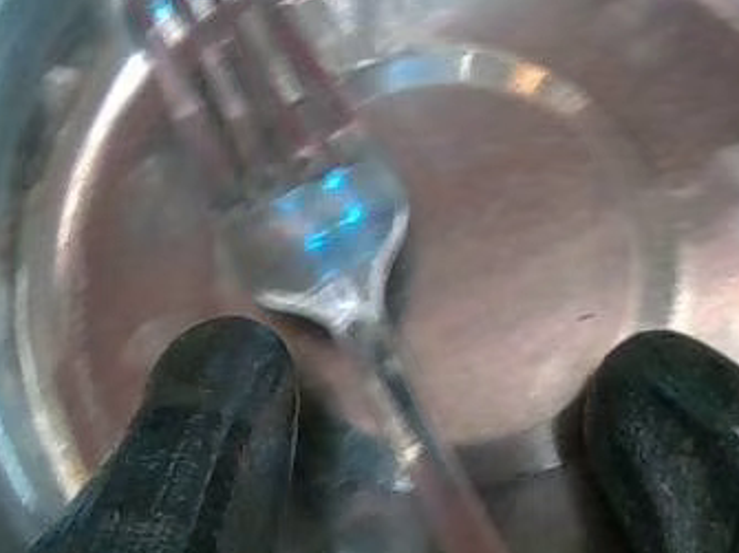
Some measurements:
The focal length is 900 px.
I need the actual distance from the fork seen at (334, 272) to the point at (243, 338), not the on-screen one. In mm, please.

21 mm

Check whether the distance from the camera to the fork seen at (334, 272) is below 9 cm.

no

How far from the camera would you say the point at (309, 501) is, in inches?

4.2 in

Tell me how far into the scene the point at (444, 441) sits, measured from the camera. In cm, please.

10.6 cm

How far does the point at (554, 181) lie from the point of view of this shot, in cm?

12.5 cm

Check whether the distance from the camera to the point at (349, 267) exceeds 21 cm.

no

